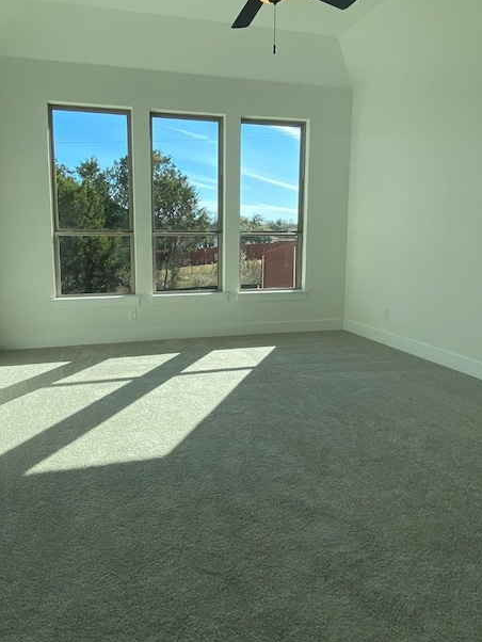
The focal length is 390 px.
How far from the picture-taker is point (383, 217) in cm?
447

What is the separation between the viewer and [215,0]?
326 centimetres

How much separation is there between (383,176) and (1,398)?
14.2ft

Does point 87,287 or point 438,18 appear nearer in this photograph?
point 438,18

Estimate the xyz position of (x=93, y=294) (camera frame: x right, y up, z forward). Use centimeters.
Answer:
(-170, 31, 433)

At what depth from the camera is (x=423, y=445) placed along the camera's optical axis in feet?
8.08

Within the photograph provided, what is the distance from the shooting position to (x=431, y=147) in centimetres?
379

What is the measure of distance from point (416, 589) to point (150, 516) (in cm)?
102

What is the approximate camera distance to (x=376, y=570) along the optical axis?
5.11 ft

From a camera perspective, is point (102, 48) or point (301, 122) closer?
point (102, 48)

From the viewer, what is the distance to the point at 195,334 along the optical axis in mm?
4697

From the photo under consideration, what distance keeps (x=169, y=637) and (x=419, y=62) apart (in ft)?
15.2

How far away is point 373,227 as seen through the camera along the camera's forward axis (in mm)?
4632

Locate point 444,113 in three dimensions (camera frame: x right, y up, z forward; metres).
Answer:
(1.83, 1.91, 3.62)

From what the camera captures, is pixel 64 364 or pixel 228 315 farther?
pixel 228 315

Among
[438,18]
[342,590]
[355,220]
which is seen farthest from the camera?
[355,220]

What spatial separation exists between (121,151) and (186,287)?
1.72m

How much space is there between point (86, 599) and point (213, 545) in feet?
1.60

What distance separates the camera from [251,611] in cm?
136

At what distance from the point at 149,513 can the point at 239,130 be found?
408 cm

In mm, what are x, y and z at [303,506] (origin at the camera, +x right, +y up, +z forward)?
(267, -817, 1878)

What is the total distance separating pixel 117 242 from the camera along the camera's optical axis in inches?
171

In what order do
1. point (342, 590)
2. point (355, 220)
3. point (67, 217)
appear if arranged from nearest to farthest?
point (342, 590)
point (67, 217)
point (355, 220)
